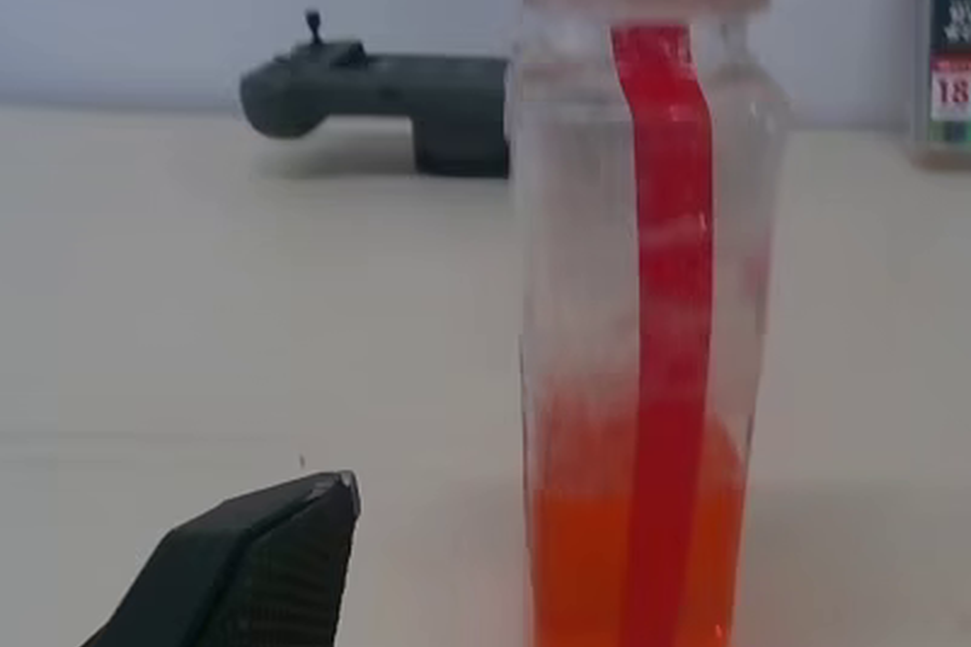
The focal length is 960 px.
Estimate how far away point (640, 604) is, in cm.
18.8
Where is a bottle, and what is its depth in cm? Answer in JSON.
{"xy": [645, 115], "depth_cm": 14.3}
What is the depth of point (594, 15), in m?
0.15
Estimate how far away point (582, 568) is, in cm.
18.4
